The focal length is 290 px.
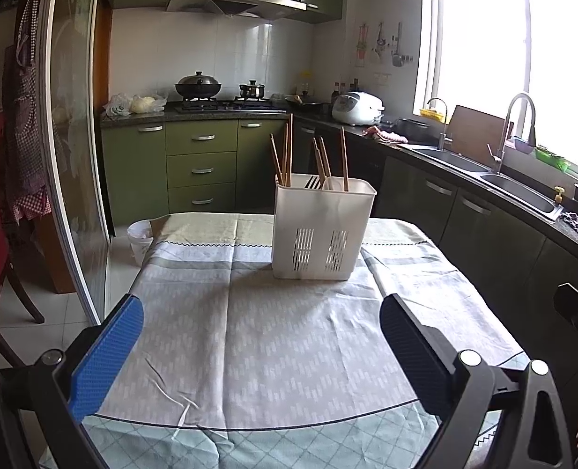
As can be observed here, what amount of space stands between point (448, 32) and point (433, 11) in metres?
0.187

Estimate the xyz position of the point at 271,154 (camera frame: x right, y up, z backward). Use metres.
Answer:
(-0.119, 0.559, -1.969)

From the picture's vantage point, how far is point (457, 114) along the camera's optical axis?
1358 mm

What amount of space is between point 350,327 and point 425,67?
6.075ft

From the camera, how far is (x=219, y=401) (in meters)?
0.266

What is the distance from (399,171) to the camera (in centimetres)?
120.2

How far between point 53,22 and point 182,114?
45.21 inches

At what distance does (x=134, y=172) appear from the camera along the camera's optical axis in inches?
62.07

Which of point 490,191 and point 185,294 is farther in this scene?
point 490,191

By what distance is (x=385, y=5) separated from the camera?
4.955 ft

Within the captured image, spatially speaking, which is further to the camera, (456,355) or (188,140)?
(188,140)

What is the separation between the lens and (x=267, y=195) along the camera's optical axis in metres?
2.134

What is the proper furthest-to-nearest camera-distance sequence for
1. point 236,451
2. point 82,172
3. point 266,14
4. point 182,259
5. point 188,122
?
point 266,14 → point 188,122 → point 82,172 → point 182,259 → point 236,451

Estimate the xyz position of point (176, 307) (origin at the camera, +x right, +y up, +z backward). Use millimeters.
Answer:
(-157, -106, -378)

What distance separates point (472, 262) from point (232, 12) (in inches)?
84.49

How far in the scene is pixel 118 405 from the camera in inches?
9.03

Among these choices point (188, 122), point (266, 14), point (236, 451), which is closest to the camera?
point (236, 451)

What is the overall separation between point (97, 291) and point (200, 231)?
33.17 inches

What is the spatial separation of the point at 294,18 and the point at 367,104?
1185 millimetres

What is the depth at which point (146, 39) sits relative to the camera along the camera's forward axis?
157.9cm

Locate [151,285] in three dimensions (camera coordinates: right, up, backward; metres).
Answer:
(-0.210, -0.082, -0.405)

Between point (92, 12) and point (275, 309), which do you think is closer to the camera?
point (275, 309)

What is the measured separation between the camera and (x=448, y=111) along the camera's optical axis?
148.9 centimetres
